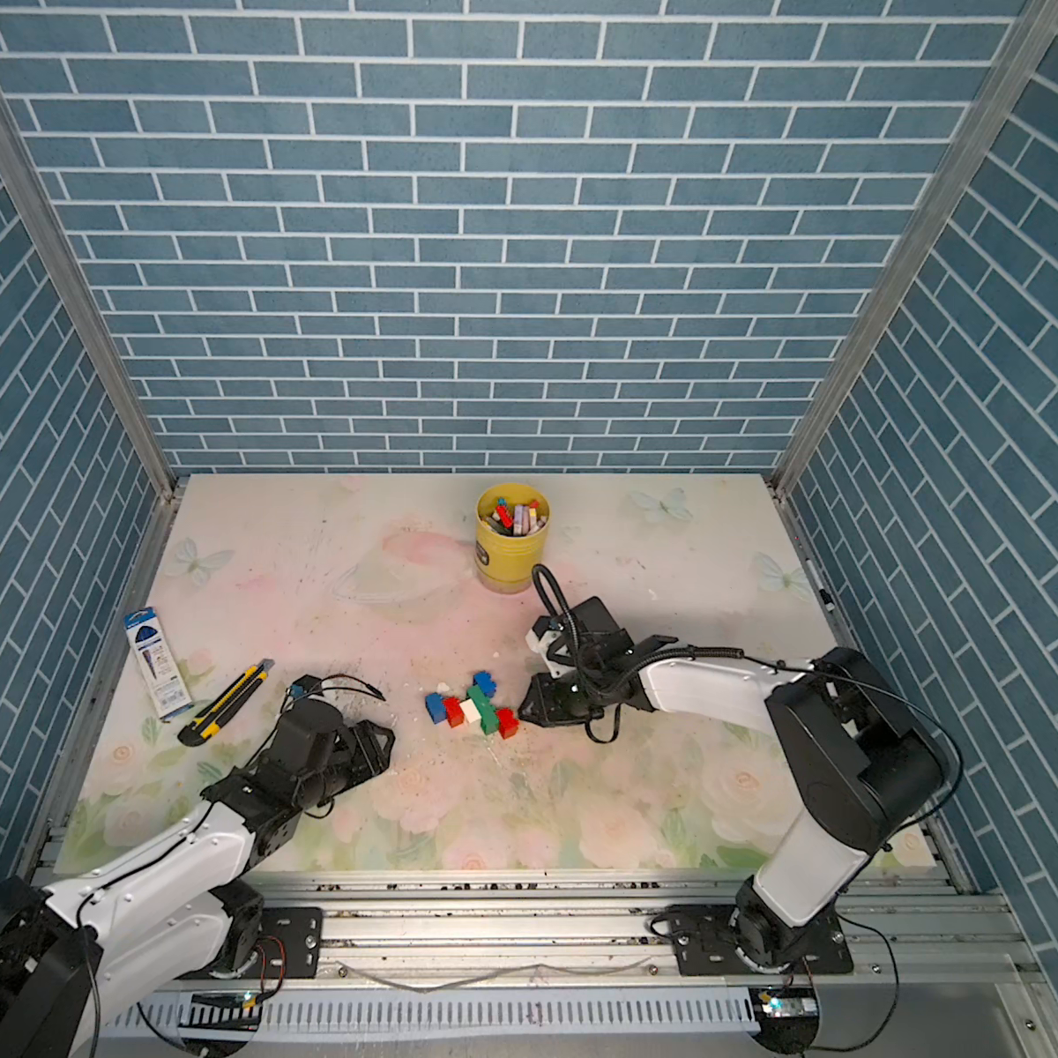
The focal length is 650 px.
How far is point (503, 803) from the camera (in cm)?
86.1
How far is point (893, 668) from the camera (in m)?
0.984
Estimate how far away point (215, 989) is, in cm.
73.0
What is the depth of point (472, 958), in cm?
74.6
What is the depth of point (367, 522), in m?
1.176
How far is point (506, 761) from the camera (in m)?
0.894
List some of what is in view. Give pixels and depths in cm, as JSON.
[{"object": "green lego plate", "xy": [486, 708], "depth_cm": 90.9}, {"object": "aluminium base rail", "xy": [408, 954], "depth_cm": 74.7}, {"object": "white blue pen box", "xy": [162, 675], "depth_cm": 95.9}, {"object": "yellow black utility knife", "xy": [206, 724], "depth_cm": 90.5}]
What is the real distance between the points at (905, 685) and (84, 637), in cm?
124.0
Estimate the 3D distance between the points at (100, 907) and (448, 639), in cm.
61.8
